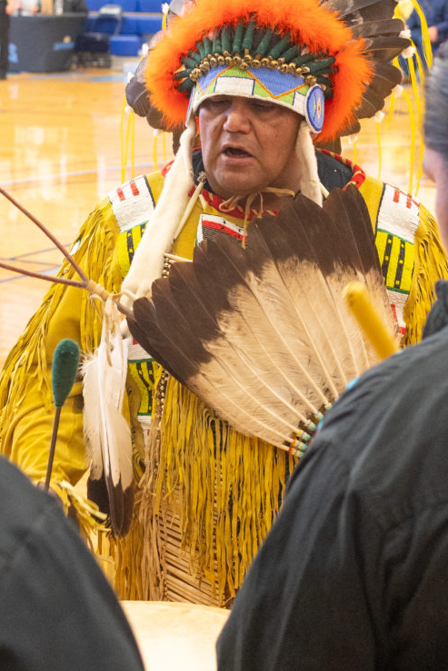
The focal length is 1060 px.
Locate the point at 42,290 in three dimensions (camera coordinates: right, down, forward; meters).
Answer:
(-0.84, -0.21, 4.88)

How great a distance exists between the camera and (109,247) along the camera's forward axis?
197cm

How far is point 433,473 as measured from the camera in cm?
81

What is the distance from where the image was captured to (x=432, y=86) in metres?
0.93

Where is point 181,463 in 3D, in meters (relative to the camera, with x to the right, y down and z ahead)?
(-0.08, 0.23, 1.87)

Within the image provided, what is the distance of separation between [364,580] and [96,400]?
3.47 ft

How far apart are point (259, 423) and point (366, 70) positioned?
28.2 inches

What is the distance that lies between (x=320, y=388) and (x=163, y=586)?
491 mm

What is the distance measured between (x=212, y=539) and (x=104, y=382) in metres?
0.34

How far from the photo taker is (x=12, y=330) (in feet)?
14.3

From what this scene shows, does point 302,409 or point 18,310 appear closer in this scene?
point 302,409

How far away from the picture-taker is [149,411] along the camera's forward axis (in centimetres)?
193

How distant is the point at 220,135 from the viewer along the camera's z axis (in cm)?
190

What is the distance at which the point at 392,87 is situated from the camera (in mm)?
2068

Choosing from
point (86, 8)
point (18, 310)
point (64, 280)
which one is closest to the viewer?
point (64, 280)

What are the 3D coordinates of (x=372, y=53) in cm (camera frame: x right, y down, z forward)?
(28, -54, 200)

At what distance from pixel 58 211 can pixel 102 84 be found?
6871 millimetres

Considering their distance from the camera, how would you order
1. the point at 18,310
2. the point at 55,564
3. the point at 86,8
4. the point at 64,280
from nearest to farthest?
the point at 55,564, the point at 64,280, the point at 18,310, the point at 86,8

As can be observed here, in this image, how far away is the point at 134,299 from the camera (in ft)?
6.00

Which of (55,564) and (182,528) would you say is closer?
(55,564)

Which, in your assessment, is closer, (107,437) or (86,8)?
(107,437)

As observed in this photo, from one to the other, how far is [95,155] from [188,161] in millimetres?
6114

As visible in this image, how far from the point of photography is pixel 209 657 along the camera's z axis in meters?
1.43
